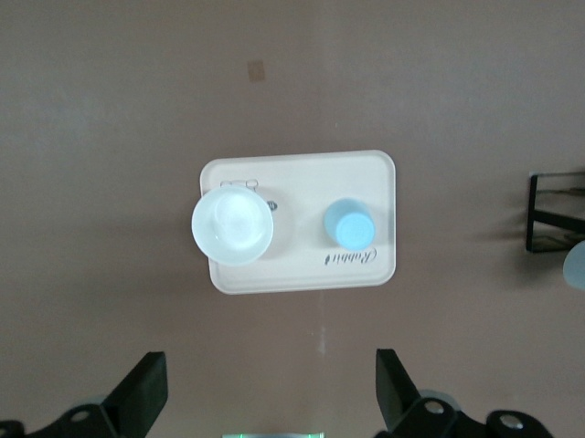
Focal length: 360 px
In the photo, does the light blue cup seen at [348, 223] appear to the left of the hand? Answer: no
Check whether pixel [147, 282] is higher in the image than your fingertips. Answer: Yes.
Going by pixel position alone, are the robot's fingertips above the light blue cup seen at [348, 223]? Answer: No.
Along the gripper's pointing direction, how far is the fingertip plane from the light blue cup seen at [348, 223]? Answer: 319 mm more.
